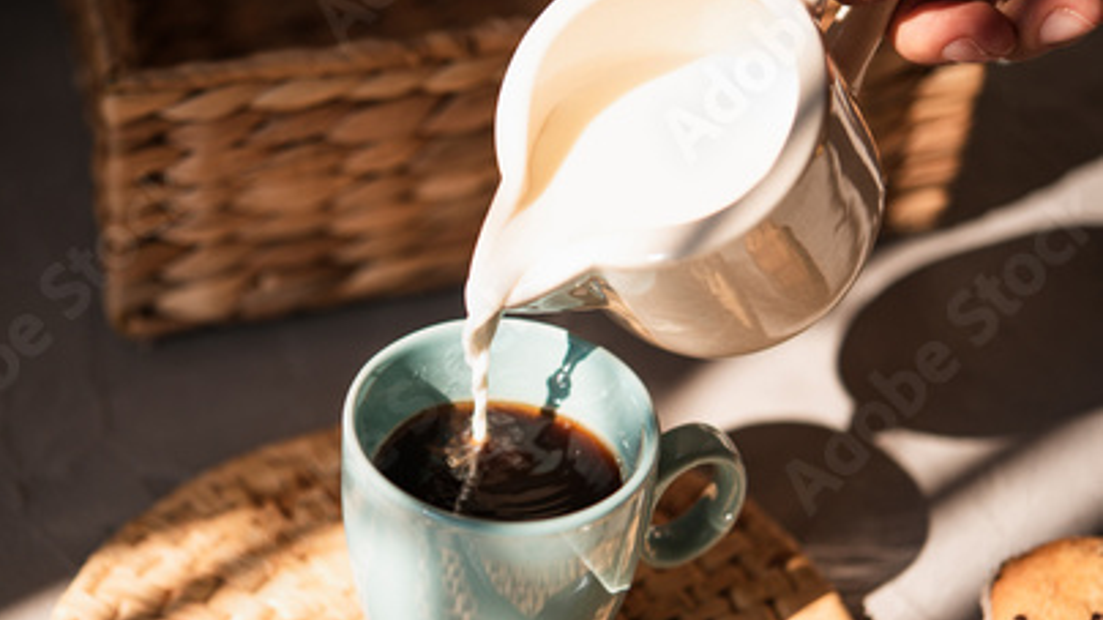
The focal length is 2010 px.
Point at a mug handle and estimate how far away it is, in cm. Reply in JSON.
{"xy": [708, 506], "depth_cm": 61.0}
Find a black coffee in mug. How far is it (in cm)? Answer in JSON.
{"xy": [500, 465], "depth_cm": 59.0}
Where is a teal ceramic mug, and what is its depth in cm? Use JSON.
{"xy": [533, 572], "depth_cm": 54.6}
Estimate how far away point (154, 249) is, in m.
0.742
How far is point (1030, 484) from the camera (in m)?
0.737
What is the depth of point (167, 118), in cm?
70.1
